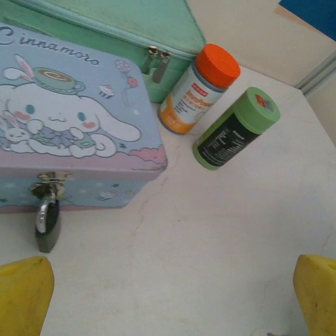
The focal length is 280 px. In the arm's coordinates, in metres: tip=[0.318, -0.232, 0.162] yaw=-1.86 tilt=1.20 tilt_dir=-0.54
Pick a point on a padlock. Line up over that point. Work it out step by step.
Padlock: at (47, 223)
Going straight down, the gripper lands at: (62, 330)
Error right in the image ≈ -0.033 m
Error up in the image ≈ 0.060 m
Image right, in the arm's axes = (cos(yaw), sin(yaw)) = (cos(-1.86), sin(-1.86)) = (-0.285, -0.958)
Image up, in the arm's axes = (-sin(yaw), cos(yaw)) = (0.958, -0.285)
Move = error right * image right + error up * image up = -0.033 * (-0.285, -0.958) + 0.060 * (0.958, -0.285) = (0.067, 0.015) m
New position = tip + move = (0.318, -0.232) + (0.067, 0.015) = (0.385, -0.217) m
Distance to move = sqrt(0.067^2 + 0.015^2) = 0.069 m
Lined up before moving (within 0.02 m)? 0.069 >= 0.02, so no
